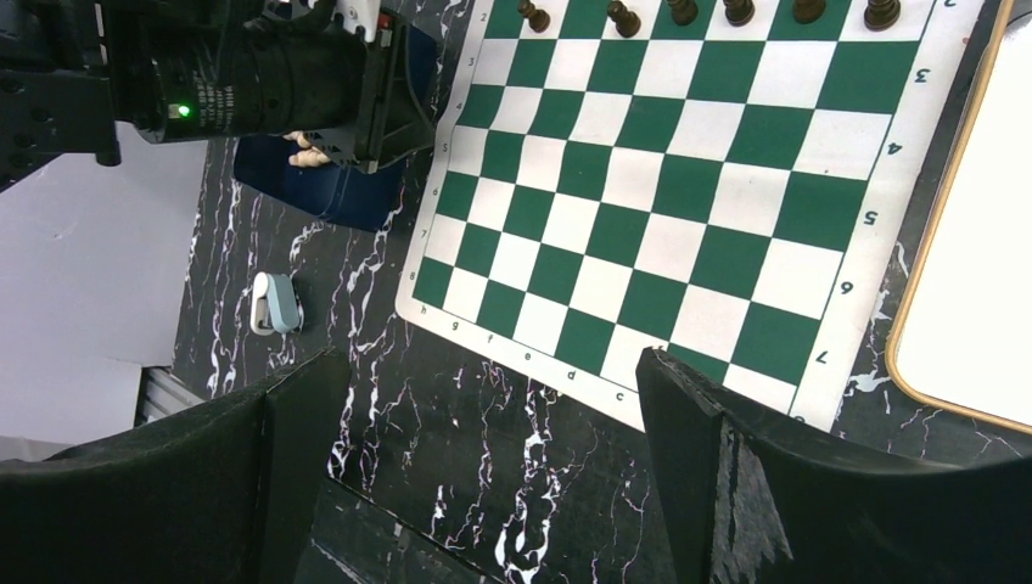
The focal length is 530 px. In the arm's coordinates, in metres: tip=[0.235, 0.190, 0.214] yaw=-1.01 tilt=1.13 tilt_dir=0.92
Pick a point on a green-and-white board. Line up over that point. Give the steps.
Green-and-white board: pixel (676, 169)
Where the gripper would land: (703, 364)
Gap right in the picture ≈ -0.009 m
Gap up in the picture ≈ 0.119 m
Picture right, in the arm's axes = (cos(yaw), sin(yaw)) = (cos(-1.01), sin(-1.01)) = (0.532, -0.847)
Picture up, in the arm's axes = (-sin(yaw), cos(yaw)) = (0.847, 0.532)
Move = gap right × picture right + gap up × picture up = -0.009 × (0.532, -0.847) + 0.119 × (0.847, 0.532) = (0.096, 0.071) m
Target = tip + move = (0.235, 0.190) + (0.096, 0.071) = (0.331, 0.261) m
Distance to move = √(0.096² + 0.071²) = 0.119 m
Lined up before the move (within 0.02 m)? 0.119 ≥ 0.02, so no
